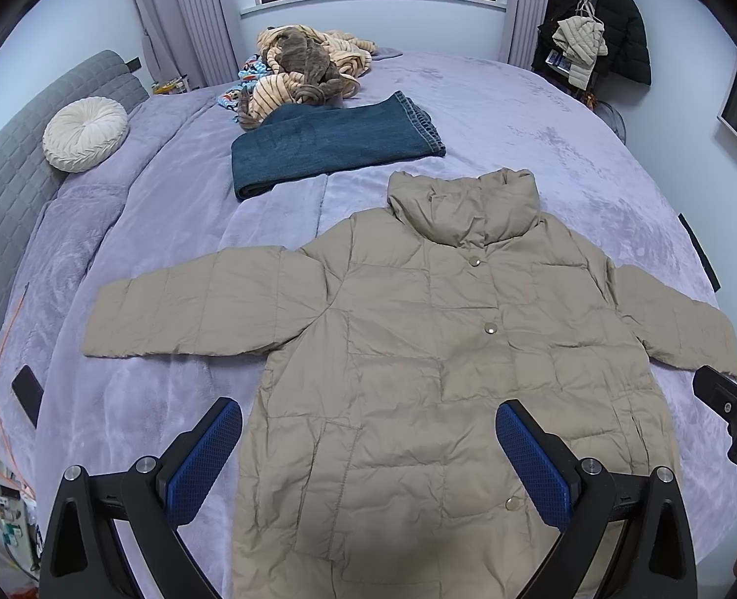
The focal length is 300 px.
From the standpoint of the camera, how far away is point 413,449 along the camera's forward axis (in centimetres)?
26.3

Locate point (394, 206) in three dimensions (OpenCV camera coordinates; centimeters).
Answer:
(3.8, -13.9, 44.0)

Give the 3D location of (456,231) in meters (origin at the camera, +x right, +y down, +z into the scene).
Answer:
(0.121, -0.095, 0.400)

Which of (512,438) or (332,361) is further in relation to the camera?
(332,361)

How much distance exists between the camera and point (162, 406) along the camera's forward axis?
313 mm

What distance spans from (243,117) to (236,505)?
79.2cm

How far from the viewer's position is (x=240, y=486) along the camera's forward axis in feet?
0.81

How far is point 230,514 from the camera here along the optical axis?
254 millimetres

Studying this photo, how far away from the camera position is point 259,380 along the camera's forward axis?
336 millimetres

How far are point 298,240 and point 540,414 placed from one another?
1.326 feet

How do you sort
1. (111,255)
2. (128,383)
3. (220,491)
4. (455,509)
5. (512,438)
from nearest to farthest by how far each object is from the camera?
(512,438) < (455,509) < (220,491) < (128,383) < (111,255)

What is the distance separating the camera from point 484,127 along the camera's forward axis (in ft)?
2.10

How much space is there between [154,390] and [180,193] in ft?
1.37

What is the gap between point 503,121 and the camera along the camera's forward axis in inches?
26.20

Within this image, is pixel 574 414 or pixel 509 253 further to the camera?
pixel 509 253

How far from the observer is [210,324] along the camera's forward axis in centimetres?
33.4

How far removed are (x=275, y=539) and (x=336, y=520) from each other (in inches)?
2.75

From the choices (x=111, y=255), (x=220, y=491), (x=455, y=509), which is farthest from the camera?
(x=111, y=255)

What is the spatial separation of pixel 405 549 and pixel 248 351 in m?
0.27

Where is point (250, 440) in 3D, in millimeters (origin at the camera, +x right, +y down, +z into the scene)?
(-124, 148, 277)

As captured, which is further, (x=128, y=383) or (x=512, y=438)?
(x=128, y=383)

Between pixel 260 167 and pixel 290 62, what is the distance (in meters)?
0.40

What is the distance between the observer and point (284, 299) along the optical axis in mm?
363
